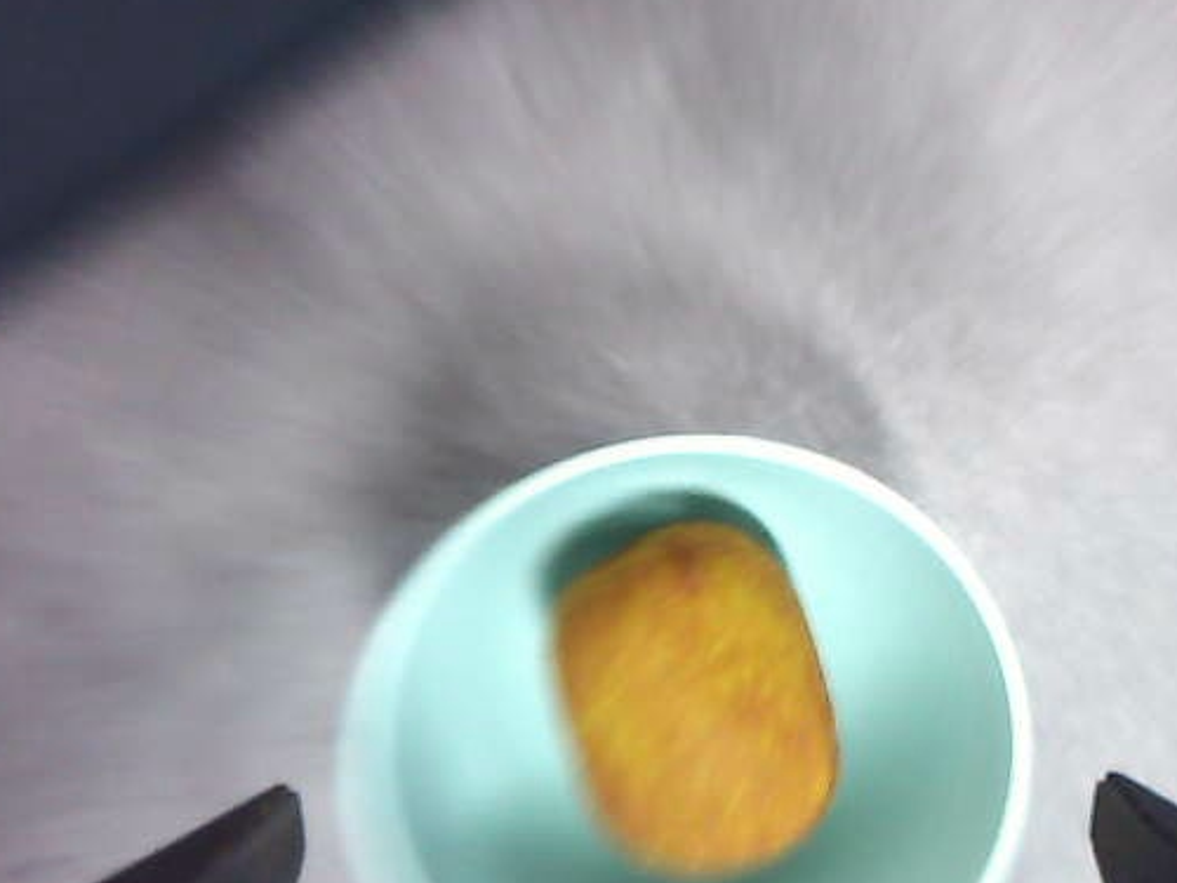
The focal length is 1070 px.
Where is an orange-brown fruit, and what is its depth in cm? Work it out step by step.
Location: (693, 681)
Edge pixels: (652, 531), (743, 870)
Size in pixels = sqrt((743 - 652)^2 + (870 - 531)^2) = 351 px
Actual size: about 6.8 cm
Depth = focal length * actual size / size in pixels = 1070 * 6.8 / 351 = 20.7 cm
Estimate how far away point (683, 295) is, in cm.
22.1
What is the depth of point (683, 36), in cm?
21.0
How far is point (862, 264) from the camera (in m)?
0.223
